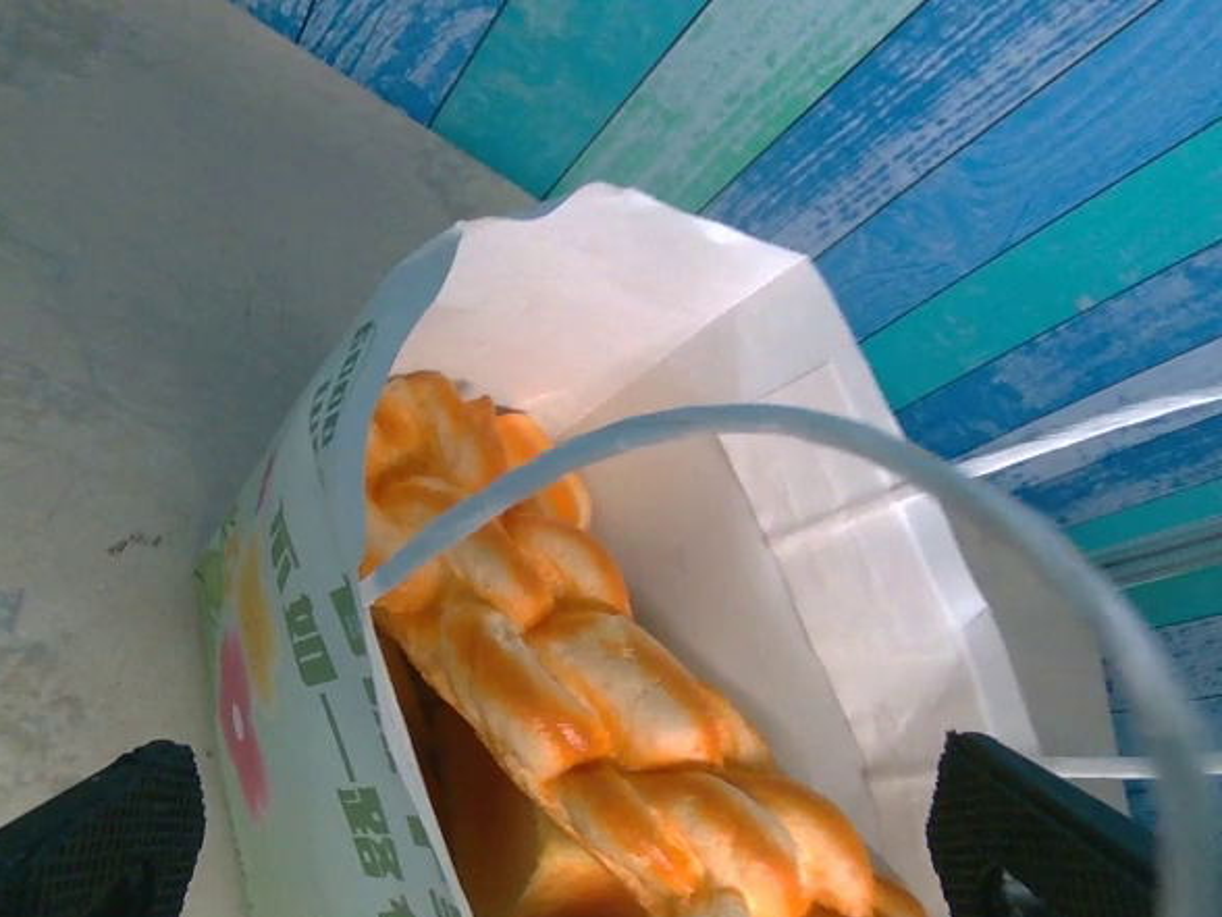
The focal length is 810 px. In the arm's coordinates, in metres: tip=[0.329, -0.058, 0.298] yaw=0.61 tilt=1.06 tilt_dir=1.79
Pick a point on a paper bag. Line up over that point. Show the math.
Paper bag: at (828, 604)
Going straight down, the gripper lands at: (146, 869)
Gap right in the image ≈ 0.133 m
Gap up in the image ≈ 0.066 m
Image right, in the arm's axes = (cos(yaw), sin(yaw)) = (cos(0.61), sin(0.61)) = (0.820, 0.573)
Image up, in the arm's axes = (-sin(yaw), cos(yaw)) = (-0.573, 0.820)
Move = gap right × image right + gap up × image up = 0.133 × (0.820, 0.573) + 0.066 × (-0.573, 0.820) = (0.071, 0.130) m
Goal = tip + move = (0.329, -0.058) + (0.071, 0.130) = (0.400, 0.072) m
Length of the move = √(0.071² + 0.130²) = 0.148 m
Lined up to begin with (within 0.02 m)? 0.148 ≥ 0.02, so no
